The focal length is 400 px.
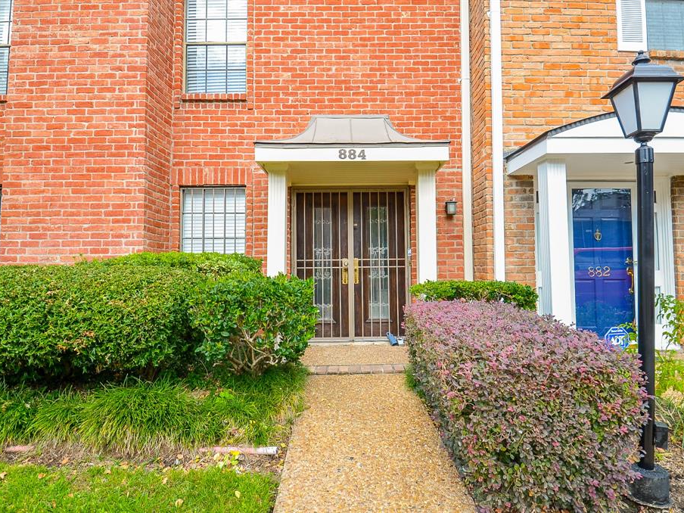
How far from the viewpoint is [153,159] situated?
611cm

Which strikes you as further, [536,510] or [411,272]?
[411,272]

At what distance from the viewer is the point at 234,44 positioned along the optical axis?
6.72 meters

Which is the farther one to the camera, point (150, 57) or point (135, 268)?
point (150, 57)

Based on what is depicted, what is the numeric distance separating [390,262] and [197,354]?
3.49 metres

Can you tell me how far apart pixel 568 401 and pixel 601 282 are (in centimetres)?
440

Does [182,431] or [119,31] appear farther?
[119,31]

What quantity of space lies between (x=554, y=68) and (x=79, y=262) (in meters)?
7.08

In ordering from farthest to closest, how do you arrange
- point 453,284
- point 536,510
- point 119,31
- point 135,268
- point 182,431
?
point 119,31, point 453,284, point 135,268, point 182,431, point 536,510

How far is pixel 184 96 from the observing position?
258 inches

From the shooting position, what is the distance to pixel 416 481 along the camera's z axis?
2594mm

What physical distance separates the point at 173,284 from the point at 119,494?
66.6 inches

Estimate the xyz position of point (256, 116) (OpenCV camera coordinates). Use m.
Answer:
(-1.37, -2.24, 6.54)

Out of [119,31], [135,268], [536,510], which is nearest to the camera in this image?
[536,510]

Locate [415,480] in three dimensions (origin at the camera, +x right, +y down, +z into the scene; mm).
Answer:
(480, 1453, 2602)

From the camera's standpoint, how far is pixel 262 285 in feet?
11.6

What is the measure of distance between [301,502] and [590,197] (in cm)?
566

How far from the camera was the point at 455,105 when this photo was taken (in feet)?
21.4

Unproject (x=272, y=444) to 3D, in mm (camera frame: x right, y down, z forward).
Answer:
(-523, 1429, 3087)

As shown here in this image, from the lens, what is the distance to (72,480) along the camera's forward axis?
8.78 ft

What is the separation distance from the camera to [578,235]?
575 cm

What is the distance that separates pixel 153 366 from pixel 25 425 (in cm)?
95

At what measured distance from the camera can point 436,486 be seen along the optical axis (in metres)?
2.54
